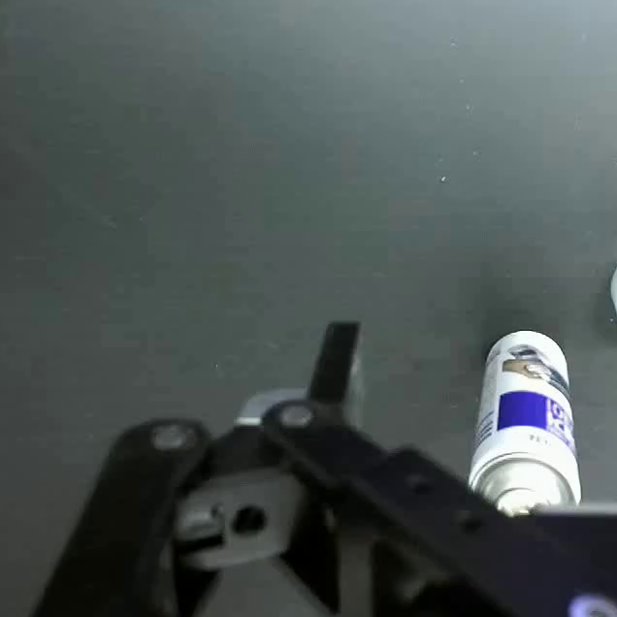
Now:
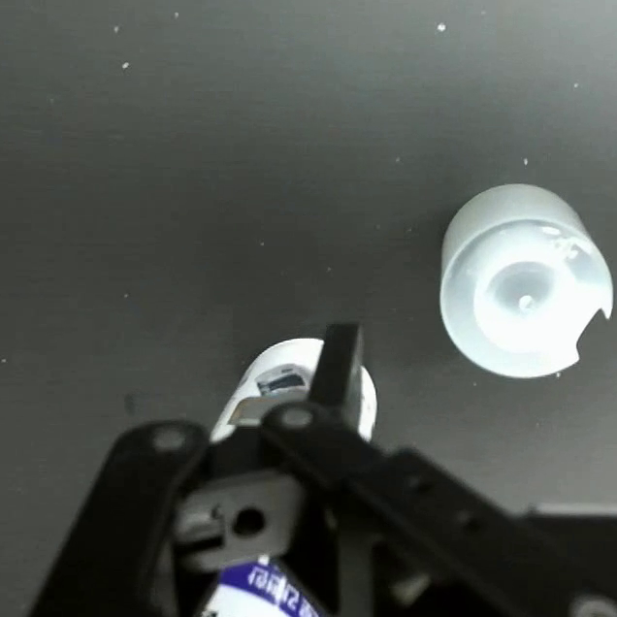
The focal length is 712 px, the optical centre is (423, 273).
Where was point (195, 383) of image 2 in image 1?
[457, 355]
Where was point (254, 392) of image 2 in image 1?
[509, 357]
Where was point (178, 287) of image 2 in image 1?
[454, 299]
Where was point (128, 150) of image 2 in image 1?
[438, 223]
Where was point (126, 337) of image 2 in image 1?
[421, 326]
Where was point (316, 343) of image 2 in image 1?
[533, 334]
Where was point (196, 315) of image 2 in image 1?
[463, 316]
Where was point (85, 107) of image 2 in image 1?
[418, 200]
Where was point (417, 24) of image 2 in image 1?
[605, 161]
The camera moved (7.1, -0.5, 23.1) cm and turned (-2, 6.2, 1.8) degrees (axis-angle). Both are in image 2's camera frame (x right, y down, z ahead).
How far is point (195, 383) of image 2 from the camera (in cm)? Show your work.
Match in image 1: (457, 355)
Lens distortion: small
With the camera's turn undone = (457, 355) rotated by (2, -6.2, -1.8) degrees = (382, 330)
Shift in x = 382 - 195 = 187 px
Pixels from centre = 382 - 423 = -41 px
Depth = (focal length × move right - pixels from centre × move ahead) / shift = (712 × 7.1 - (-41) × 23.1) / 187 = (5055.2 - (-947.1)) / 187 = 6002.3 / 187 = 32.1 cm
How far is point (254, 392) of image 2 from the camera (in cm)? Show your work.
Match in image 1: (509, 357)
Lens distortion: small
With the camera's turn undone = (509, 357) rotated by (2, -6.2, -1.8) degrees = (434, 330)
Shift in x = 434 - 254 = 180 px
Pixels from centre = 434 - 423 = 11 px
Depth = (focal length × move right - pixels from centre × move ahead) / shift = (712 × 7.1 - 11 × 23.1) / 180 = (5055.2 - 254.1) / 180 = 4801.1 / 180 = 26.7 cm
